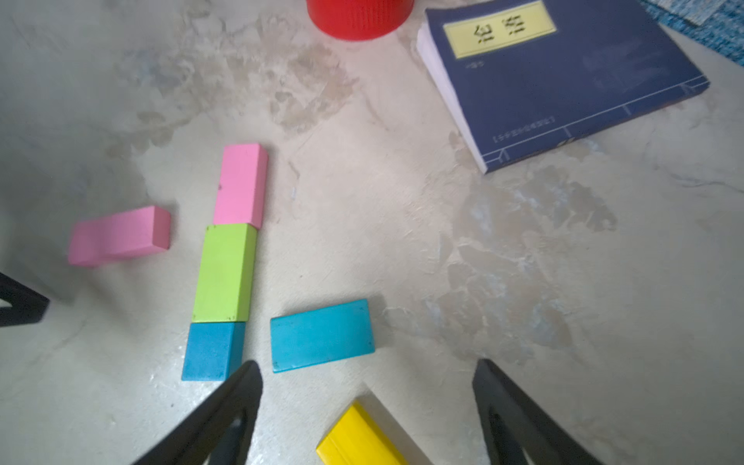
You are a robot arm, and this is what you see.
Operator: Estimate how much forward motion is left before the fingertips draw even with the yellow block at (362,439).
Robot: 1.7 cm
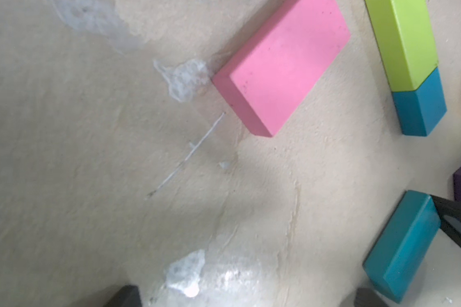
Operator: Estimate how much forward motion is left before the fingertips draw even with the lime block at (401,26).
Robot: 8.6 cm
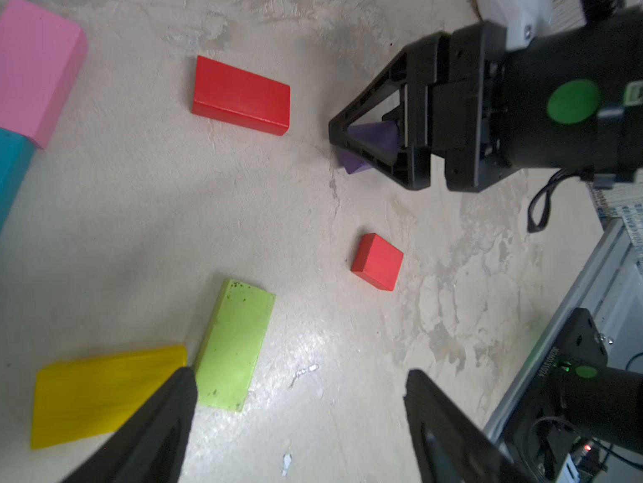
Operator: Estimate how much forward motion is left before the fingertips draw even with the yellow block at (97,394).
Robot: 1.7 cm
